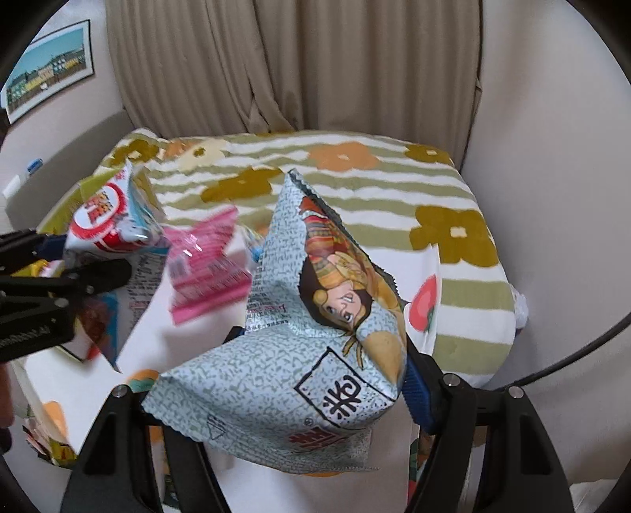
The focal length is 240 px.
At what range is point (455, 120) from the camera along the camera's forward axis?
3.009 feet

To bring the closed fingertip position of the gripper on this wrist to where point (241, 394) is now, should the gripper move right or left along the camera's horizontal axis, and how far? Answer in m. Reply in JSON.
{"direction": "left", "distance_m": 0.023}

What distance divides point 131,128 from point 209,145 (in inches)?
32.30

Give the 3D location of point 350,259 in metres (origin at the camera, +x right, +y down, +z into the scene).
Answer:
(0.013, -0.004, 0.088)

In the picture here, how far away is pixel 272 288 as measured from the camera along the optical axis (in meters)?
0.09

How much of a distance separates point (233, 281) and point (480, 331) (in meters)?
0.47

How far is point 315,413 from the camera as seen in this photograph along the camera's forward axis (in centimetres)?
6.4

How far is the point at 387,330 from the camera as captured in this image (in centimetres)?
7.9

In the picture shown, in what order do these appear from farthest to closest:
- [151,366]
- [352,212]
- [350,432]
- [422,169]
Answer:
[422,169] > [352,212] > [151,366] > [350,432]

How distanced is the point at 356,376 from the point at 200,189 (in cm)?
91.1

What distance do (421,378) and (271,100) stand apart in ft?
4.38

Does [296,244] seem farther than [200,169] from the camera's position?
No

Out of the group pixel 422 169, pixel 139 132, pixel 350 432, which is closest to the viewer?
pixel 350 432

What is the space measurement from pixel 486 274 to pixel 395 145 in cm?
77.9

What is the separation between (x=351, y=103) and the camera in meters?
1.03

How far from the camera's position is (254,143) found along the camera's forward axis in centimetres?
103.0

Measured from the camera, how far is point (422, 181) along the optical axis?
761 mm

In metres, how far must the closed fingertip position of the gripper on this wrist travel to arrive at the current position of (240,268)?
0.17

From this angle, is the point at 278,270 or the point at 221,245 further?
the point at 221,245

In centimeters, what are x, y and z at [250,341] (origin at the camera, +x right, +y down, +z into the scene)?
(-2.2, 2.4, 7.6)

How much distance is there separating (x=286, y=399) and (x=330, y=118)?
1.34 meters

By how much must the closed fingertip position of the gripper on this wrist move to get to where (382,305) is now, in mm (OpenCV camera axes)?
(23, -23, -43)

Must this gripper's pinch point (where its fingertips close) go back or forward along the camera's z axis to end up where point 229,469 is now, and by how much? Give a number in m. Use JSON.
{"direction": "forward", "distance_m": 0.024}

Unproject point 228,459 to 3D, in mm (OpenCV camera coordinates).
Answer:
(-80, 174, 160)

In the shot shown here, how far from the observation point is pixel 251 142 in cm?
104.0

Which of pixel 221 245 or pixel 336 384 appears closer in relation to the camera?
pixel 336 384

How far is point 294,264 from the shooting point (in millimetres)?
86
